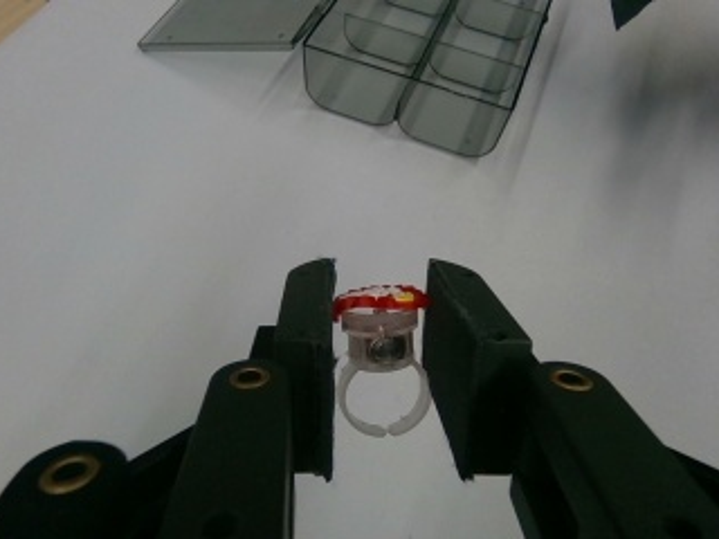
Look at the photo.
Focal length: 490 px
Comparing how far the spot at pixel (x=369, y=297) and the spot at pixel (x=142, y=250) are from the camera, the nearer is the spot at pixel (x=369, y=297).
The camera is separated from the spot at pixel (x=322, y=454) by 3 in.
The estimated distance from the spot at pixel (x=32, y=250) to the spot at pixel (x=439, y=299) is 10 in.
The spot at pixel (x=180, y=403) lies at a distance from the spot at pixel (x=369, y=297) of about 6 in.
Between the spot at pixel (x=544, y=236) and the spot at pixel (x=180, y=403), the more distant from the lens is the spot at pixel (x=544, y=236).
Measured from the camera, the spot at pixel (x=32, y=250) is 10 in away.
